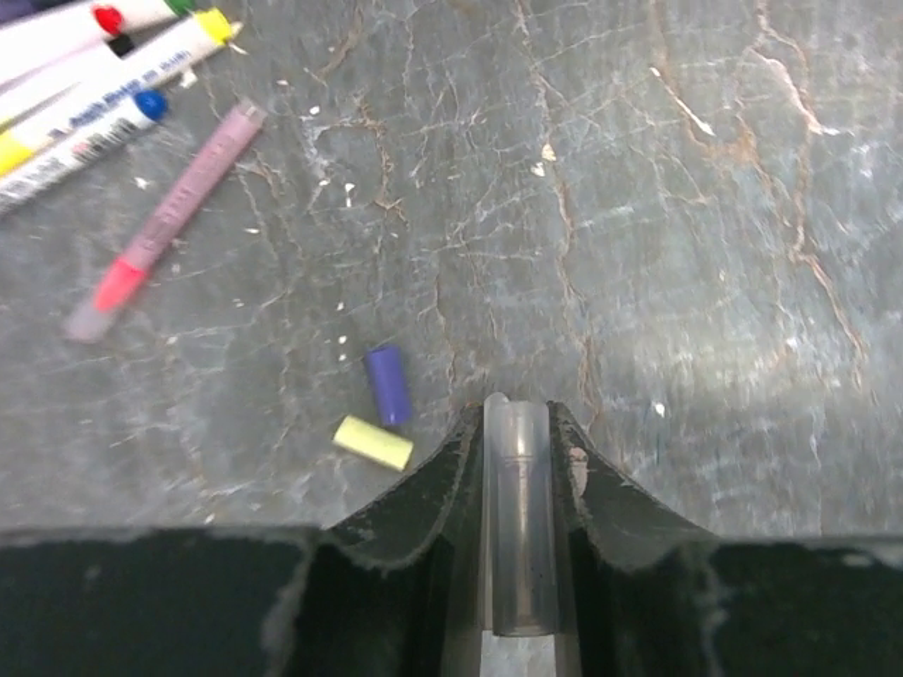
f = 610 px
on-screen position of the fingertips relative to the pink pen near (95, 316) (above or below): Below.
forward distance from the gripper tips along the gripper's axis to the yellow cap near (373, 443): 1.8 inches.
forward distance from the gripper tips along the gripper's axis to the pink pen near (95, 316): 3.5 inches.
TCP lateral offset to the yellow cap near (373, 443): 2.4 inches to the left.
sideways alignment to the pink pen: 6.9 inches to the left.
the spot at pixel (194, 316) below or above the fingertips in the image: Above.
